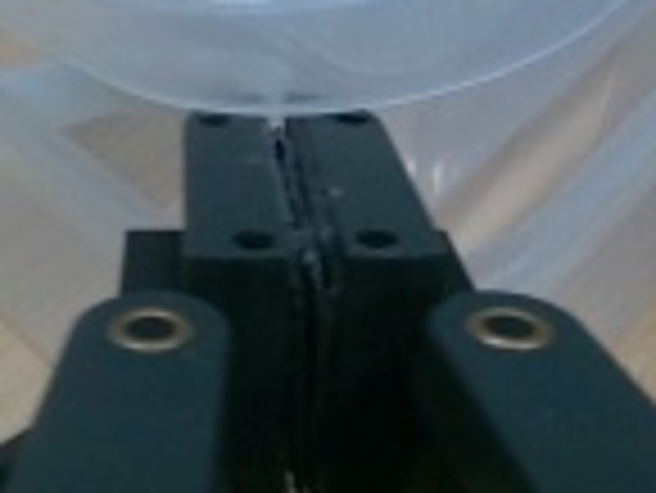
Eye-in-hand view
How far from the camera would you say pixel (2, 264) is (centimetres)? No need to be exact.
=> 22
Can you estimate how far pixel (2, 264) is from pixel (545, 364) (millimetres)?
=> 168
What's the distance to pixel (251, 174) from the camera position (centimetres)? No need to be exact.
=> 10
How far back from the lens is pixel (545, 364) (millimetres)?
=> 74
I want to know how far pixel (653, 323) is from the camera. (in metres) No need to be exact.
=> 0.24
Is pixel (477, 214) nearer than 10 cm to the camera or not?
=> No
